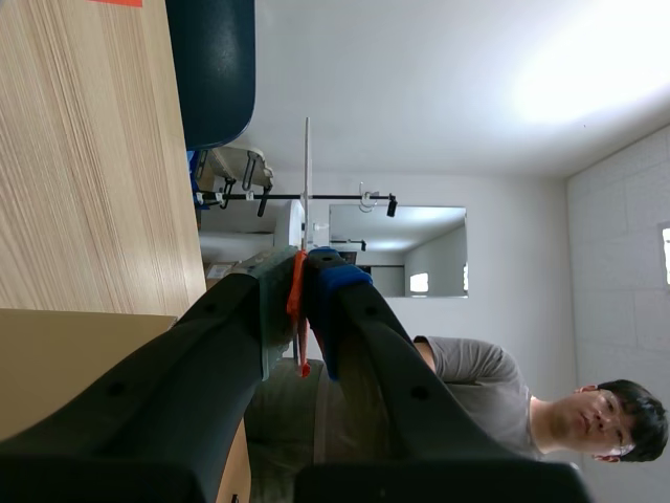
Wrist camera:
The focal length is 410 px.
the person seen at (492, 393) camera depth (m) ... 1.07
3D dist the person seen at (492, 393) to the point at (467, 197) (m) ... 1.72
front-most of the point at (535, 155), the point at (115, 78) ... point at (115, 78)
